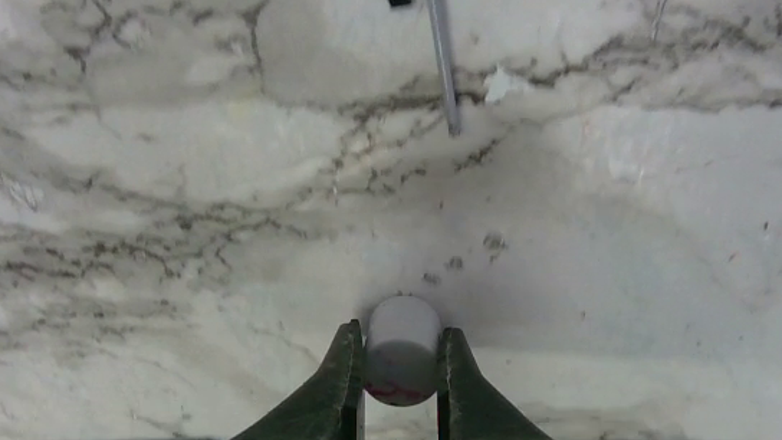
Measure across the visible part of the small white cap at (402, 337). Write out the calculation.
Physical size ≈ 2.8 cm
Edge pixels: (396, 406), (407, 296)
Size in pixels = √((407 - 396)² + (406 - 296)²) = 111 px
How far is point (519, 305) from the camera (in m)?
0.148
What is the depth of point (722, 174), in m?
0.125
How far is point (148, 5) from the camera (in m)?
0.117
